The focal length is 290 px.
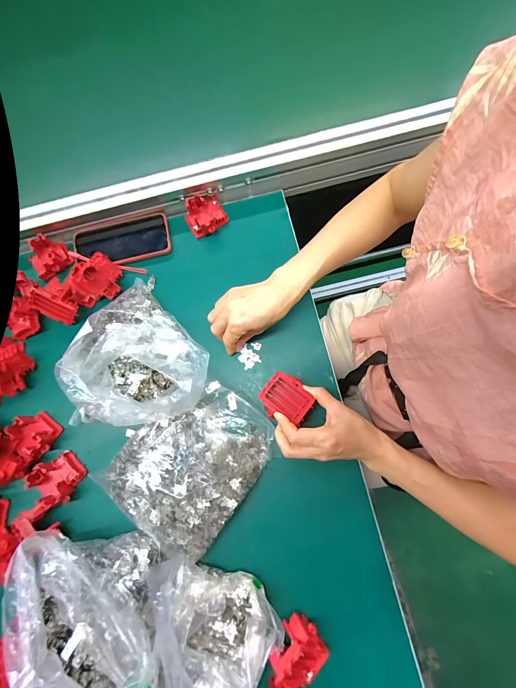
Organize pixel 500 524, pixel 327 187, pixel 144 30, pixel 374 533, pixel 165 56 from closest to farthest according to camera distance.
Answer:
pixel 500 524 < pixel 374 533 < pixel 327 187 < pixel 144 30 < pixel 165 56

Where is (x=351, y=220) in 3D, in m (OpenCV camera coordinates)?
(0.121, -0.160, 0.381)

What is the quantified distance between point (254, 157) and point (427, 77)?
1217 millimetres

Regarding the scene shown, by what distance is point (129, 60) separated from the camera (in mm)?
1018

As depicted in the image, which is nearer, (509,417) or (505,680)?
(509,417)

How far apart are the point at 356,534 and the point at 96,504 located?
368 mm

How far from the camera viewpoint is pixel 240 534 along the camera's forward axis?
403 millimetres

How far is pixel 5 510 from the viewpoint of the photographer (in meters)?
0.424

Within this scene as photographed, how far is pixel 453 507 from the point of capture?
13.66 inches

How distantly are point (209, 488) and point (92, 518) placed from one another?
184mm

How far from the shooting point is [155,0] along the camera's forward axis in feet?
2.768

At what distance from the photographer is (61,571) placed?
0.313 meters

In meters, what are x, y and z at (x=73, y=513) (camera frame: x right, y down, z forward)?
(-0.264, 0.243, 0.421)

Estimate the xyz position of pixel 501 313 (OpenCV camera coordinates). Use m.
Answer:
(0.167, -0.021, 0.202)

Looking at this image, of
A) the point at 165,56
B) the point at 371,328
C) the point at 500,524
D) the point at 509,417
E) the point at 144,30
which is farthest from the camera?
the point at 165,56

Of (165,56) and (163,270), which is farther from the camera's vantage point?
(165,56)

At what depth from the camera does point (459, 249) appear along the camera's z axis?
234 millimetres

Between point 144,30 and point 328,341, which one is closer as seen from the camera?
point 328,341

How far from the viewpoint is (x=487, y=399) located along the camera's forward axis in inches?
9.03

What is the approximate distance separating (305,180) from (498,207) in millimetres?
379

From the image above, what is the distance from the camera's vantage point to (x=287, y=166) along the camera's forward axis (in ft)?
1.573

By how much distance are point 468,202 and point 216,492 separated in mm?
414

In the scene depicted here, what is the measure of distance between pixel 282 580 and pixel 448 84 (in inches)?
69.77
